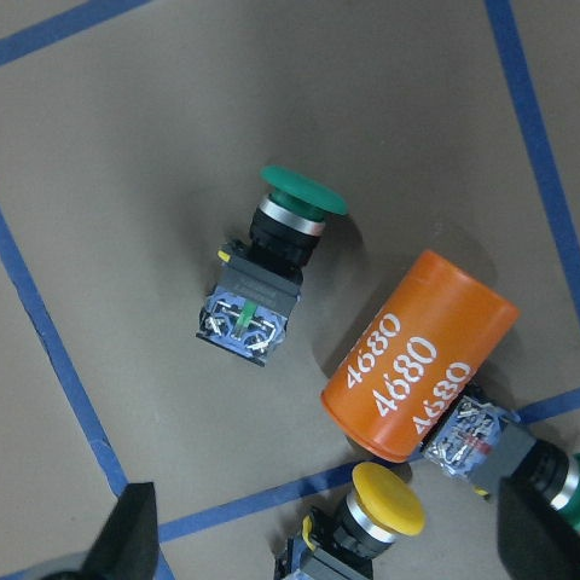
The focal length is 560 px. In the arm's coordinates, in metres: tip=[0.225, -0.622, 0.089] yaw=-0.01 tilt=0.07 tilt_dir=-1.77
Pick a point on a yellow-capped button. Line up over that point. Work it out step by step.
Yellow-capped button: at (387, 498)
Going straight down, the gripper lands at: (309, 371)
Offset right in the image ~ 0.034 m
Offset up in the image ~ -0.051 m
Image right, in the arm's axes = (cos(yaw), sin(yaw)) = (cos(-0.01), sin(-0.01)) = (1.000, -0.010)
Image up, in the arm's axes = (-sin(yaw), cos(yaw)) = (0.010, 1.000)
Move = offset right * image right + offset up * image up = 0.034 * (1.000, -0.010) + (-0.051) * (0.010, 1.000) = (0.033, -0.051) m
New position = tip + move = (0.225, -0.622) + (0.033, -0.051) = (0.258, -0.673) m
Length of the move = sqrt(0.033**2 + (-0.051)**2) = 0.061 m
Lined up to begin with (within 0.02 m)? 0.061 >= 0.02, so no
